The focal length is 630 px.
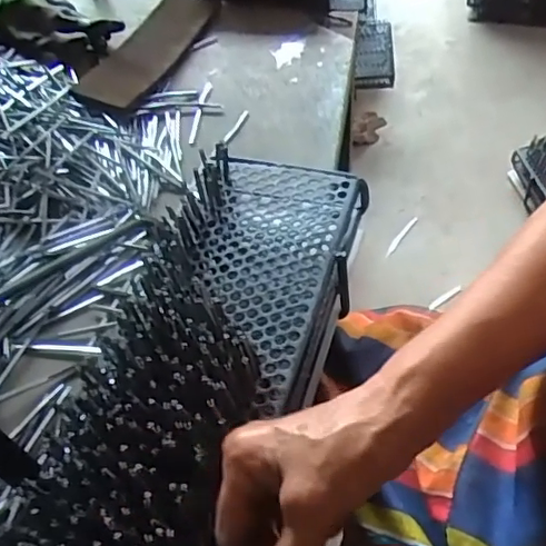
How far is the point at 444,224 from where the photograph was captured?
1289mm

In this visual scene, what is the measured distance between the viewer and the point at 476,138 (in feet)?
4.597

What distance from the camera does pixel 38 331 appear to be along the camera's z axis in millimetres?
586

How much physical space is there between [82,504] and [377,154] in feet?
3.967

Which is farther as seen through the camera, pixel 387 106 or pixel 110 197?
pixel 387 106

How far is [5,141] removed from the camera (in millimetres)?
716

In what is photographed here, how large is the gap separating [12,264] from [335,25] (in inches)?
20.23

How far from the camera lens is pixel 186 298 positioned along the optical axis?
17.05 inches

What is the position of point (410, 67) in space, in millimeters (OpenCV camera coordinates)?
(348, -518, 1590)

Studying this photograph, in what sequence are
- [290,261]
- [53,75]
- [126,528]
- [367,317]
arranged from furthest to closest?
1. [53,75]
2. [367,317]
3. [290,261]
4. [126,528]

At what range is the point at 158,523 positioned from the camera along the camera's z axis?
336 millimetres

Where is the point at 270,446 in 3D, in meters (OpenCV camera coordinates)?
(-0.001, 0.086, 0.306)

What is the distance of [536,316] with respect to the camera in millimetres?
316

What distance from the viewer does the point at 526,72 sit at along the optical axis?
60.41 inches

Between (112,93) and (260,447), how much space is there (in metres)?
0.567

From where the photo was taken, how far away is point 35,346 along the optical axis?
0.576m

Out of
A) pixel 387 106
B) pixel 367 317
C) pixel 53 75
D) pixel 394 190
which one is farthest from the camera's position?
pixel 387 106

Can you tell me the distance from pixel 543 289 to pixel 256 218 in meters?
0.259

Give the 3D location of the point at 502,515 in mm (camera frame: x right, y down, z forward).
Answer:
(142, 150, 375)

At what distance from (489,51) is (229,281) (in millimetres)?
1406

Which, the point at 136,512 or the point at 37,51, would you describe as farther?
the point at 37,51

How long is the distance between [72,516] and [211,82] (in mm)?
569
